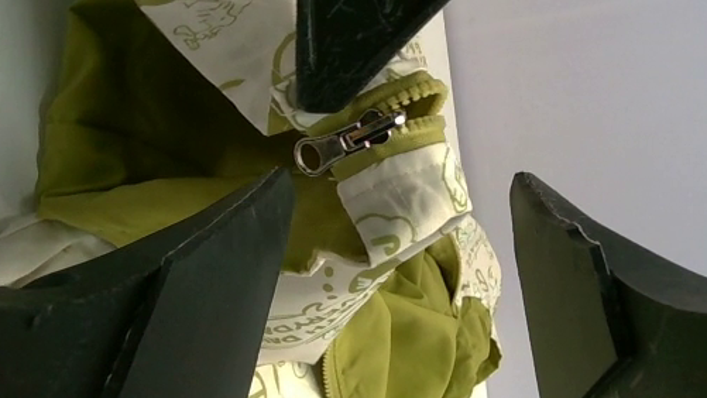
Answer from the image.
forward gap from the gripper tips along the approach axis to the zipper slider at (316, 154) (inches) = 0.7
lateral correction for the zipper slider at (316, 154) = left
